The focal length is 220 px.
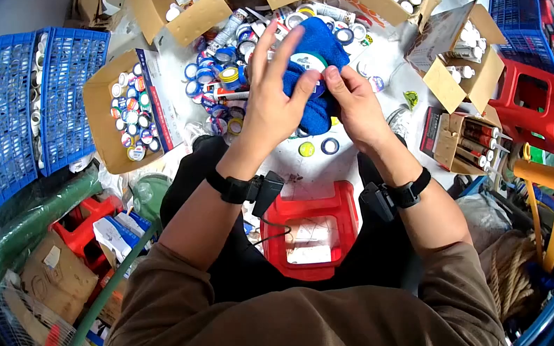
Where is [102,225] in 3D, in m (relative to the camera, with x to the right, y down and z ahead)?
(-0.873, 0.281, 0.795)

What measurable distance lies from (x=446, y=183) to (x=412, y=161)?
995mm

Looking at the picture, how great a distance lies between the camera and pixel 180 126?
839mm

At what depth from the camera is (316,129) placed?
306mm

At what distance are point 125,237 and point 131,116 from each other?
58.5 centimetres

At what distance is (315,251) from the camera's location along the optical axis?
44.15 inches

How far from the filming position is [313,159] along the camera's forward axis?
0.882 meters

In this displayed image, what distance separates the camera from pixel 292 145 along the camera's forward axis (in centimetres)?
85.9

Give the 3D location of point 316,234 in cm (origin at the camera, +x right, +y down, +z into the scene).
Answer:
(20.4, 31.7, 106.6)

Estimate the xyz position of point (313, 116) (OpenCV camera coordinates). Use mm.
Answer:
(51, -80, 298)

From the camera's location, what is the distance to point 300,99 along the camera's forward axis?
0.839 feet

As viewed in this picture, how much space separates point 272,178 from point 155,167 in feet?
2.951

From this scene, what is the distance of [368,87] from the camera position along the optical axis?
0.254m

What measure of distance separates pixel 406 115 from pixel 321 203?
0.536 metres

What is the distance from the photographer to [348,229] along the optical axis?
70.8 cm

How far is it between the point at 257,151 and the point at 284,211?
564 mm

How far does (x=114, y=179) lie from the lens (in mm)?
933
